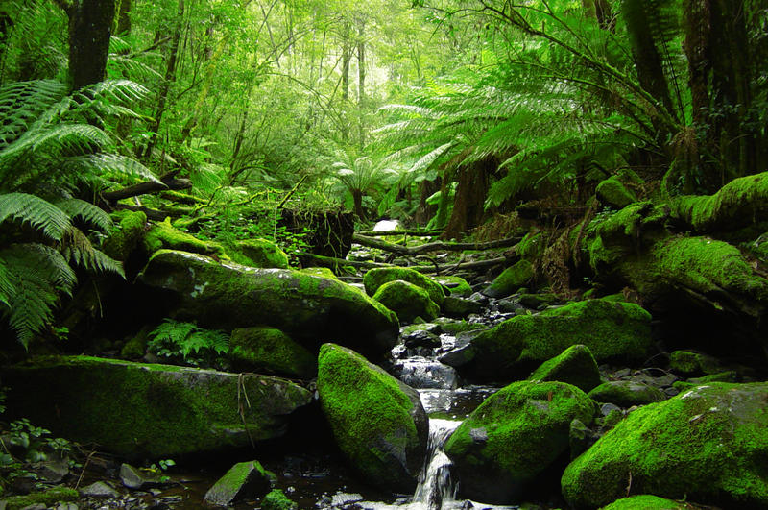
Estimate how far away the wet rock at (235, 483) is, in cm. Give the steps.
Opposite edges: (203, 497), (274, 474)
True span ≈ 35.5 cm
Apparent span = sqrt((274 - 203)^2 + (497 - 474)^2) = 75 px
Focal length ≈ 480 px
Depth = focal length * true span / apparent span = 480 * 35.5 / 75 = 227.2 cm
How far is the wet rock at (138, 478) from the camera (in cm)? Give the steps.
Opposite edges: (118, 470), (161, 483)
True span ≈ 20.9 cm
Apparent span = sqrt((161 - 118)^2 + (483 - 470)^2) = 45 px
Depth = focal length * true span / apparent span = 480 * 20.9 / 45 = 222.9 cm
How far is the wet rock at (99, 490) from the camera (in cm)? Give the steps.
Opposite edges: (79, 491), (118, 492)
True span ≈ 17.3 cm
Apparent span = sqrt((118 - 79)^2 + (492 - 491)^2) = 39 px
Depth = focal length * true span / apparent span = 480 * 17.3 / 39 = 212.9 cm
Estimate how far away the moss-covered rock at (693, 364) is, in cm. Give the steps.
Opposite edges: (669, 364), (724, 369)
True span ≈ 37.0 cm
Apparent span = sqrt((724 - 669)^2 + (369 - 364)^2) = 55 px
Depth = focal length * true span / apparent span = 480 * 37.0 / 55 = 322.9 cm
